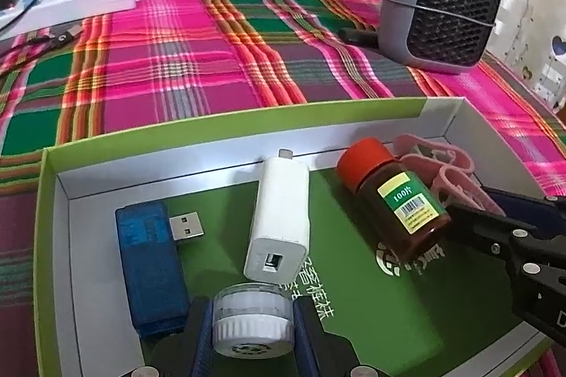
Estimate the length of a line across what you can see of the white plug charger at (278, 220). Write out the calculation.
True size ≈ 2.0 cm
Edges: (253, 216), (309, 225)
Size in the image = √((309 − 253)² + (225 − 216)²) = 57 px
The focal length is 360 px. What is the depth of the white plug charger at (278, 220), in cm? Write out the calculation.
Distance from the camera = focal length × true size / size in the image = 360 × 2.0 / 57 = 12.6 cm
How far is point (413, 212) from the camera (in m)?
0.13
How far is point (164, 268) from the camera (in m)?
0.13
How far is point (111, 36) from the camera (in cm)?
26.4
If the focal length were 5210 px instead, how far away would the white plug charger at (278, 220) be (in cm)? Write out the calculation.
Distance from the camera = focal length × true size / size in the image = 5210 × 2.0 / 57 = 182.8 cm
